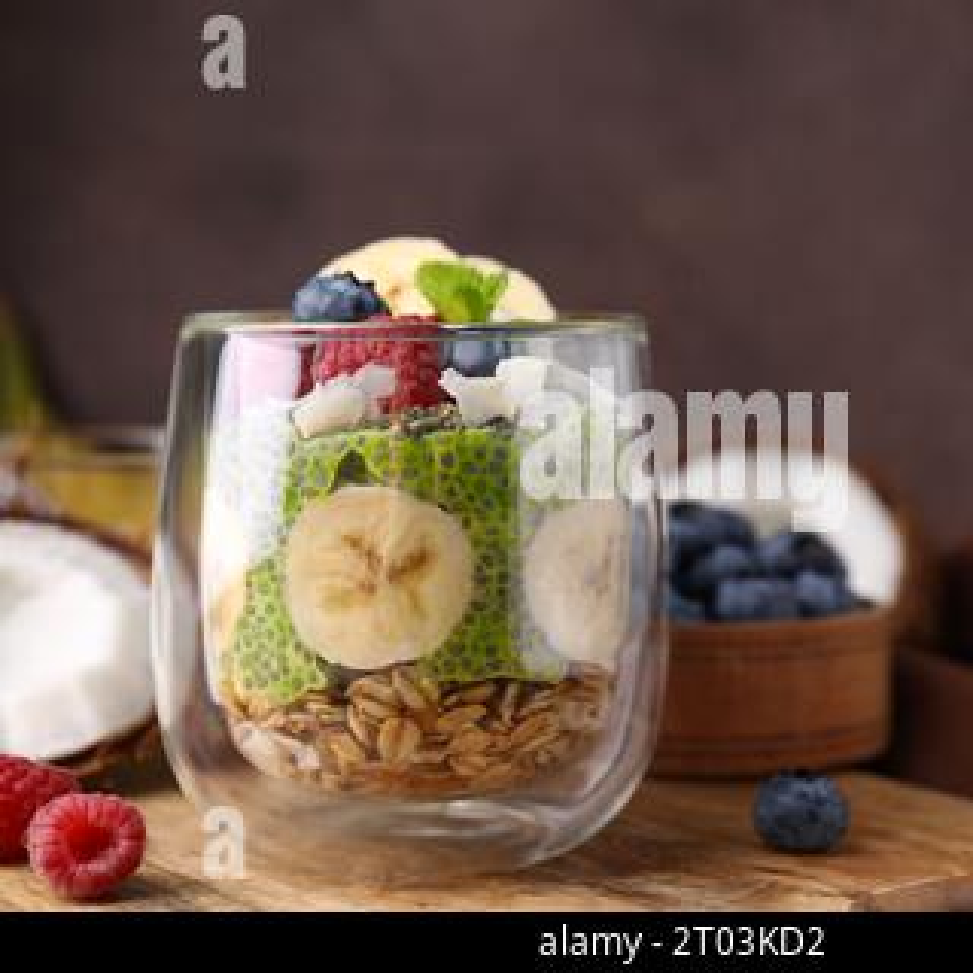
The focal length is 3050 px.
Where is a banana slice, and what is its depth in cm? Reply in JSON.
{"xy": [375, 576], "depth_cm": 52.0}
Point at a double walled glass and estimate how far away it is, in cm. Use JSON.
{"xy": [405, 588], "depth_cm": 52.0}
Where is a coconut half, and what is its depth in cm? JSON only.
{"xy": [828, 515], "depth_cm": 74.4}
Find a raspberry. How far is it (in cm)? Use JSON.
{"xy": [393, 357], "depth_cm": 52.4}
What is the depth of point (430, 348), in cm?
52.4
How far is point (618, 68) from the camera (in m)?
0.921
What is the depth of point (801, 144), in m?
0.895
